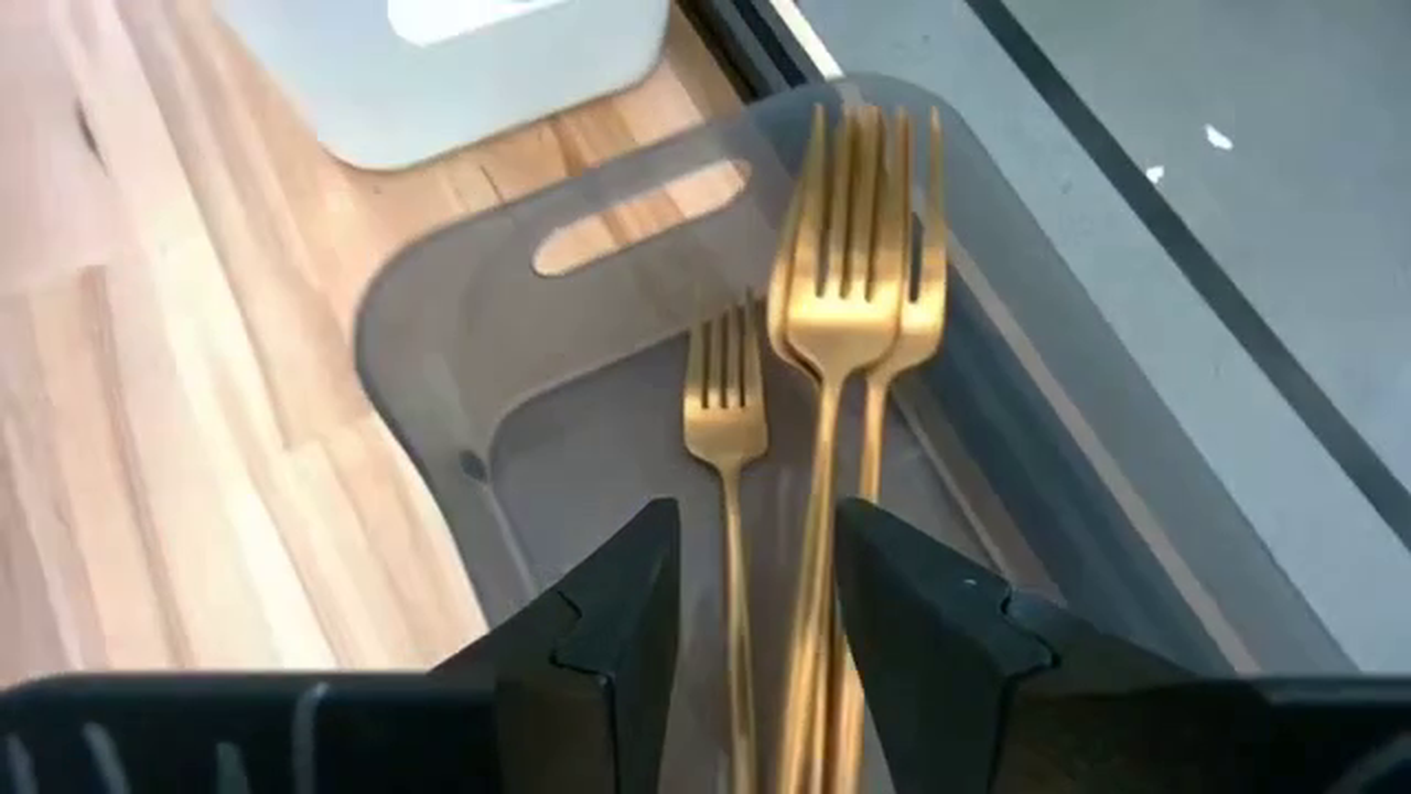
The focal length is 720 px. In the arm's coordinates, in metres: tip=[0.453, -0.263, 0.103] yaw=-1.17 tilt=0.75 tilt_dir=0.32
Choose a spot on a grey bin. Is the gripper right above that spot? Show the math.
Grey bin: pixel (490, 331)
Where the gripper would land: (715, 599)
Error right in the image ≈ -0.070 m
Error up in the image ≈ 0.079 m
Image right, in the arm's axes = (cos(yaw), sin(yaw)) = (cos(-1.17), sin(-1.17)) = (0.390, -0.921)
Image up, in the arm's axes = (-sin(yaw), cos(yaw)) = (0.921, 0.390)
Move = error right × image right + error up × image up = -0.070 × (0.390, -0.921) + 0.079 × (0.921, 0.390) = (0.045, 0.095) m
Target = tip + move = (0.453, -0.263) + (0.045, 0.095) = (0.498, -0.168) m
Distance to move = √(0.045² + 0.095²) = 0.105 m
Lined up (within 0.02 m)? 0.105 ≥ 0.02, so no
